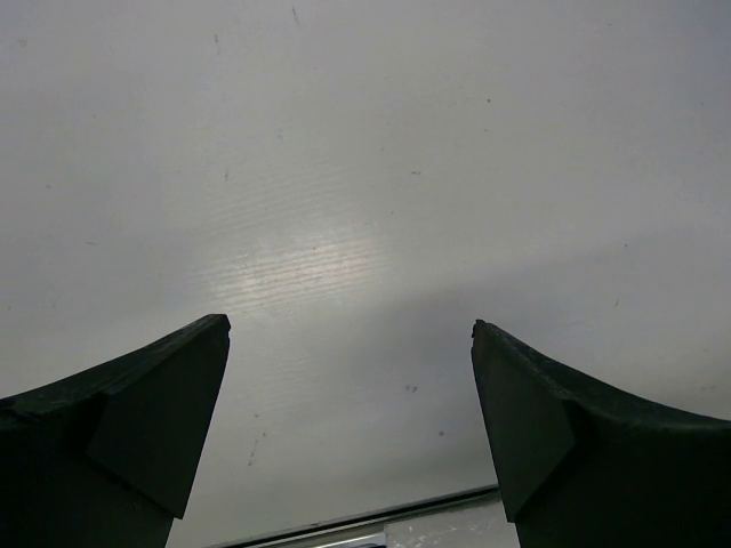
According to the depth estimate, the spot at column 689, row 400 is 32.6 cm from the camera.
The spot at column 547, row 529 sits 8.8 cm from the camera.
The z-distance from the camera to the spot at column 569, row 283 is 33.1 cm.
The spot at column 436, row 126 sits 33.6 cm from the camera.
